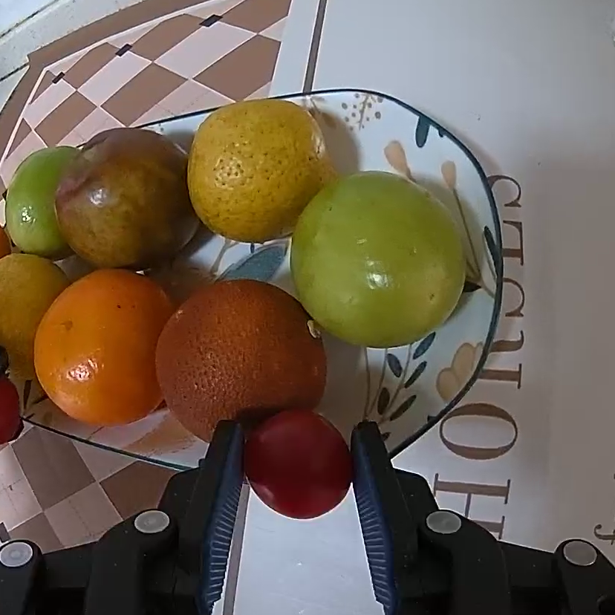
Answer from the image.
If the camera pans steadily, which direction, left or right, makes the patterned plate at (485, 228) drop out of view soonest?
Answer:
Left
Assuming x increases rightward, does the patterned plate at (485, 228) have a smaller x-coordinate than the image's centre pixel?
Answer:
No
